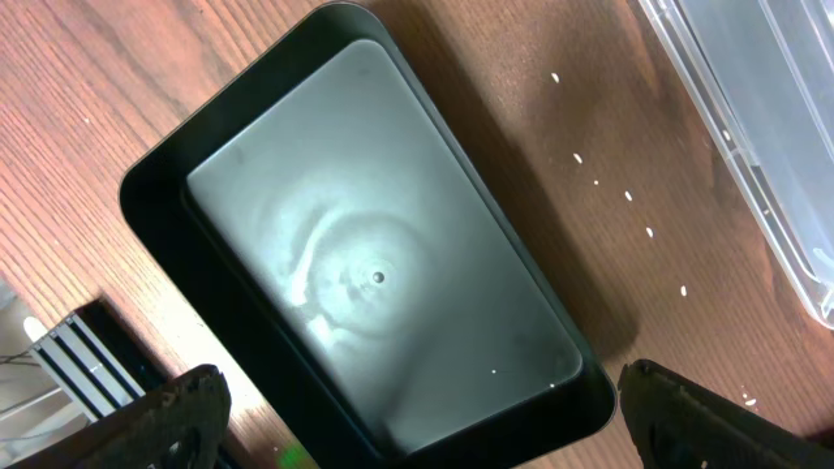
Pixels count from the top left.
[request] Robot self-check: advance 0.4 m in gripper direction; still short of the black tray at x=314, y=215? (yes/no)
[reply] no
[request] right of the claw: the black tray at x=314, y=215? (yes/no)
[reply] no
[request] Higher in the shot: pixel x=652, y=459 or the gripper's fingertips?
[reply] the gripper's fingertips
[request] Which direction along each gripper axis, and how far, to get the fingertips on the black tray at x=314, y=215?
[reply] 0.067 m to the left, 0.035 m down, 0.178 m forward
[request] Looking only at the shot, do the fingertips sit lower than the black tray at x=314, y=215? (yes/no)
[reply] yes
